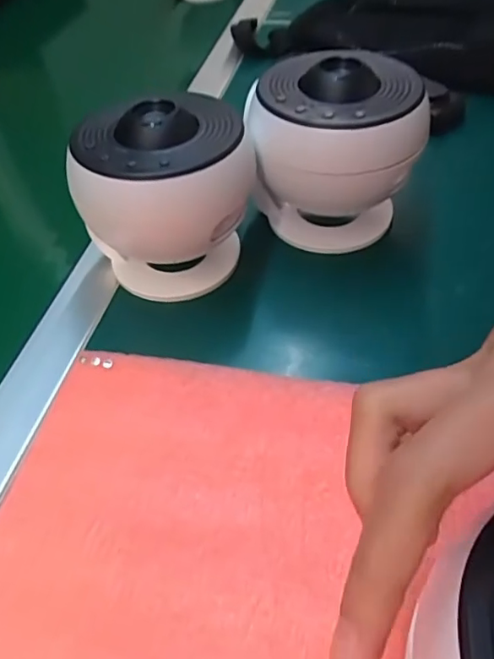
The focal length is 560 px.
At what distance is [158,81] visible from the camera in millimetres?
1351

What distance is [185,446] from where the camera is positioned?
299 mm

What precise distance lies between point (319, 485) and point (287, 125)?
20.5cm

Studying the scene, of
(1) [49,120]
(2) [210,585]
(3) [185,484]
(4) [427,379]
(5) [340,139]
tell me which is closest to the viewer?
(4) [427,379]

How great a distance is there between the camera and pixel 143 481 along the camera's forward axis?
287mm

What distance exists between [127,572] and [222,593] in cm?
4.5

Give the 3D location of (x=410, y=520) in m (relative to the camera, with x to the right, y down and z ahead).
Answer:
(0.037, 0.043, 0.132)

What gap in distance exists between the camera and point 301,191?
1.179 feet

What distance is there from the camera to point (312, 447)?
293mm

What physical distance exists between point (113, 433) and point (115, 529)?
5.2 cm

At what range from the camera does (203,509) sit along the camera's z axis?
277 mm

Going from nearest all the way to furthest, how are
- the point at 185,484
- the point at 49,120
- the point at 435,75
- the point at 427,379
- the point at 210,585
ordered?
1. the point at 427,379
2. the point at 210,585
3. the point at 185,484
4. the point at 435,75
5. the point at 49,120

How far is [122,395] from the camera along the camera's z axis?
0.32 meters

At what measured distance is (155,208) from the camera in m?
0.31

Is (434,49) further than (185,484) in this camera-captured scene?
Yes

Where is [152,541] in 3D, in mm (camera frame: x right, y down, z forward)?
(-45, 99, 268)

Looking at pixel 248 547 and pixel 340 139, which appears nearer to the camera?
pixel 248 547

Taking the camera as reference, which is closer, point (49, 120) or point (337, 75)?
point (337, 75)

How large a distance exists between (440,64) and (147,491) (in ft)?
1.54

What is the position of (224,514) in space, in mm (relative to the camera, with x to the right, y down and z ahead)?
(-11, 89, 275)

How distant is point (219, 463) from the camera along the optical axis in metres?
0.29

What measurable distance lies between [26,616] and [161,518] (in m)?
0.07

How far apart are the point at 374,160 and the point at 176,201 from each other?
4.69 inches
